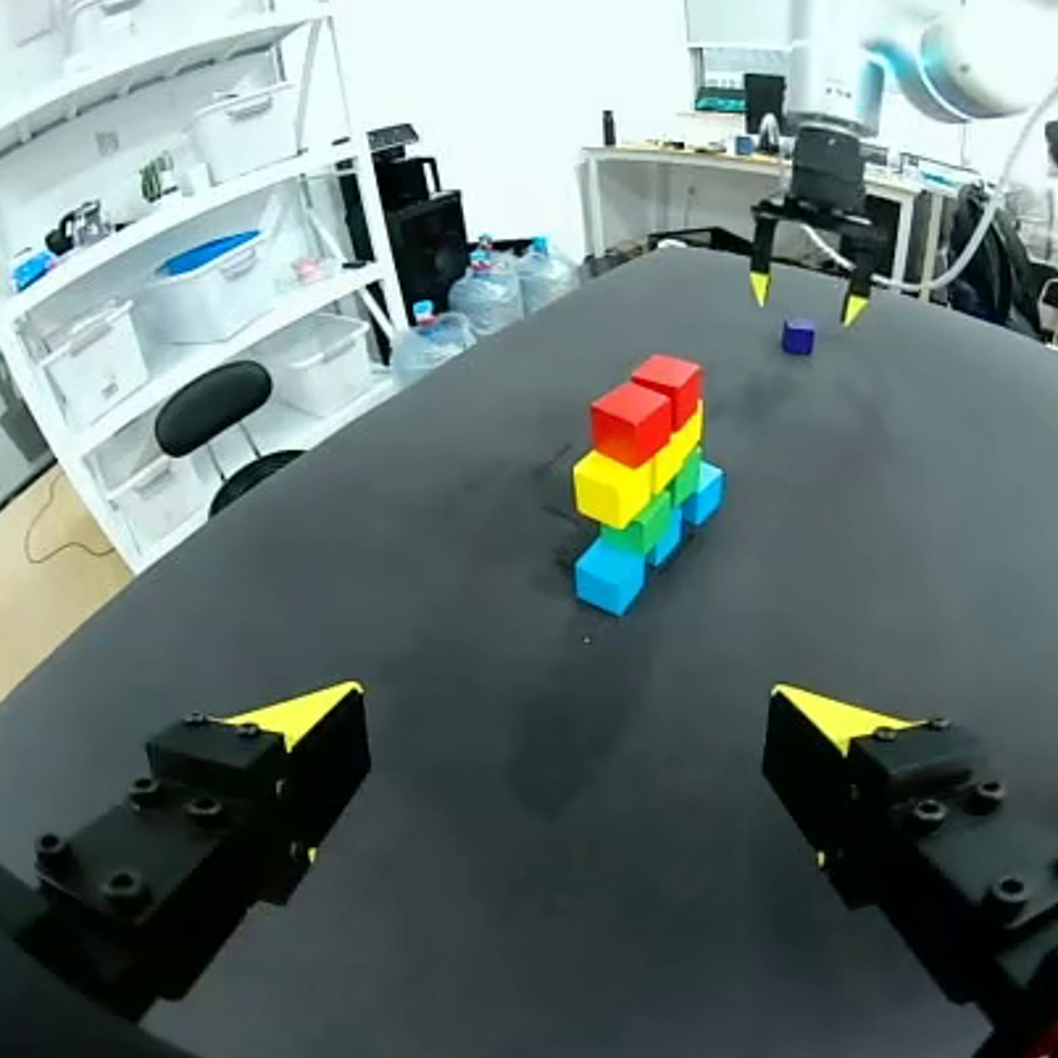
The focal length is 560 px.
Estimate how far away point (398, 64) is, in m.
1.707
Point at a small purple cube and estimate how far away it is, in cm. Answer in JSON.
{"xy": [798, 332], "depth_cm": 53.7}
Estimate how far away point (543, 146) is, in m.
2.429
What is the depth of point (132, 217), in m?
1.108
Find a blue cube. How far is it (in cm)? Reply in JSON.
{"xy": [606, 572], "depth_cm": 31.2}
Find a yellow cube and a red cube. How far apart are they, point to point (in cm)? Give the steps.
Yellow cube: at (611, 490), depth ≈ 28.3 cm
Red cube: at (630, 419), depth ≈ 27.3 cm
Gap across the image ≈ 3.6 cm
Depth gap = 28.3 − 27.3 = 1.0 cm
Straight-line distance = √(gap across the image² + depth gap²) = √(3.6² + 1.0²) = 3.7 cm
